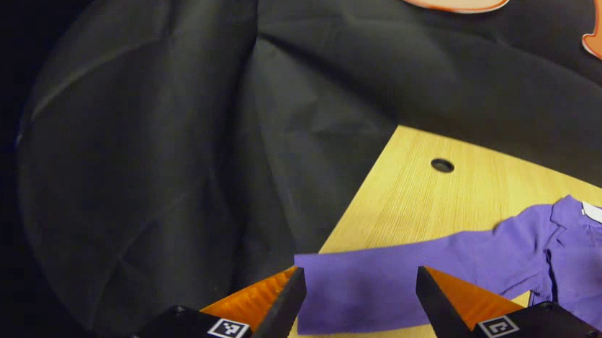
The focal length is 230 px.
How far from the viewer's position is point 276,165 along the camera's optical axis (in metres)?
0.77

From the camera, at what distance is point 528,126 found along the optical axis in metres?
0.35

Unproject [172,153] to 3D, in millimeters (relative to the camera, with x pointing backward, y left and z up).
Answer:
(-507, 323, 44)

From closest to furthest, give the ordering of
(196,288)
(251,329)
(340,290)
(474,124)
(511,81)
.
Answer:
(251,329) < (340,290) < (511,81) < (474,124) < (196,288)

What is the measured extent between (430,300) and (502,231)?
31.4 centimetres

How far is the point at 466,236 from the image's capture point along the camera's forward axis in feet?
0.89

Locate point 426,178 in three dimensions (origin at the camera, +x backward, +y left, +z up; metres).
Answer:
(-0.412, -0.250, -0.022)

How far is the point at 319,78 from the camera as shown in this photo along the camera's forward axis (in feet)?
2.11

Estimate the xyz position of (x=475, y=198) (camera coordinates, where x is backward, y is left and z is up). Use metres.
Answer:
(-0.346, -0.331, -0.066)

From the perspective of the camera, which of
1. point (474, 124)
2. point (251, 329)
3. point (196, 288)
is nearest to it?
point (251, 329)

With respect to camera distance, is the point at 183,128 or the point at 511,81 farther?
the point at 183,128

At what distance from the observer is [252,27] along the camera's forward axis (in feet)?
1.93

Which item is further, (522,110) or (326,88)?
(326,88)

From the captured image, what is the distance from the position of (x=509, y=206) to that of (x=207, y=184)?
708 millimetres

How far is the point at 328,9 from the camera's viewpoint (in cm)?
47.5

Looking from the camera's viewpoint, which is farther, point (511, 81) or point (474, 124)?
point (474, 124)

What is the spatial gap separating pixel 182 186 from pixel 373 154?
0.56 meters

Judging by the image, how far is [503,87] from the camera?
346 mm

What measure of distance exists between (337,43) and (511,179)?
601mm

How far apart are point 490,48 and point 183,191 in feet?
2.66

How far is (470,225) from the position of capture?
298 millimetres

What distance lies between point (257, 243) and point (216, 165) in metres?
0.40

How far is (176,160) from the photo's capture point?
516 mm
